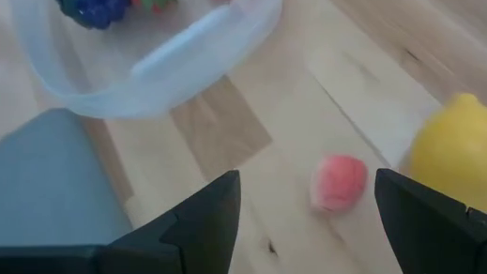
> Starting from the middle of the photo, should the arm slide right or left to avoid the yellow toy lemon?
left
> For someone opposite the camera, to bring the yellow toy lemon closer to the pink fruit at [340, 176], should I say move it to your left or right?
right
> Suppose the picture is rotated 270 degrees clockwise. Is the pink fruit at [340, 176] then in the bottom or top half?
top
